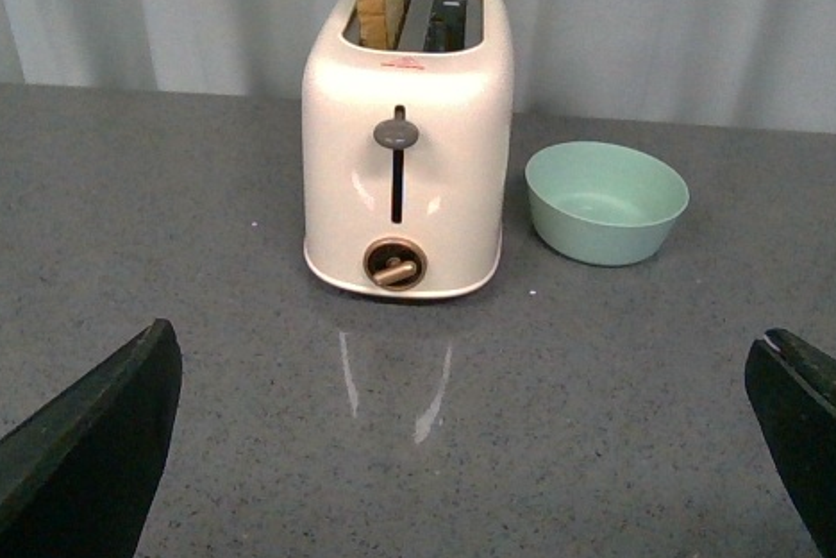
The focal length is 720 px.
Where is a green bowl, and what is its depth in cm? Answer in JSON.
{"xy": [606, 202], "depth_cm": 58.6}
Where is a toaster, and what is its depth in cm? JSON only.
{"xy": [404, 122], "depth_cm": 38.4}
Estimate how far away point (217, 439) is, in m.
0.380
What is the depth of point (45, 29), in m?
0.728
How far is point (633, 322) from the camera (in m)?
0.467
